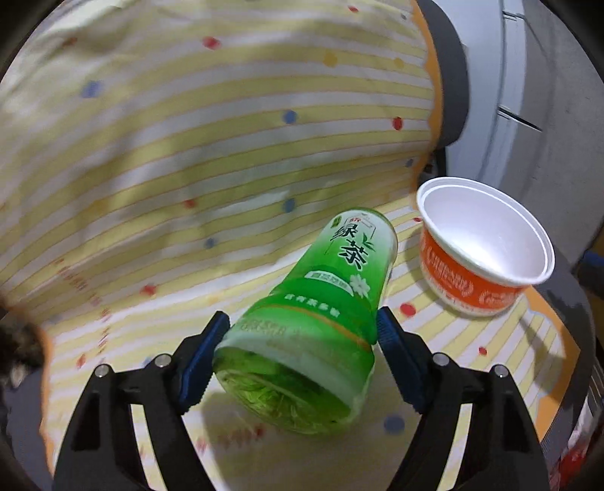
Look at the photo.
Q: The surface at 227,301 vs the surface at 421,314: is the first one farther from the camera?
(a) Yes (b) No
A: a
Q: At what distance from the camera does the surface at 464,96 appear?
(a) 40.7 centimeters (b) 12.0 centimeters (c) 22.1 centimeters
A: c
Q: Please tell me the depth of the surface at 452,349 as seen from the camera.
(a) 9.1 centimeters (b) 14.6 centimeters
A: b
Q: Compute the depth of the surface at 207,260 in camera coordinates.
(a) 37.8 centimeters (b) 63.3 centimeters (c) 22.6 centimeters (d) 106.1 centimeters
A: c
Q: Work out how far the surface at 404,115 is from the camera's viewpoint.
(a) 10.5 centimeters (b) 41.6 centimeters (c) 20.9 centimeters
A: c
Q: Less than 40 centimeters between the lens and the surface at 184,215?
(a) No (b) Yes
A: b
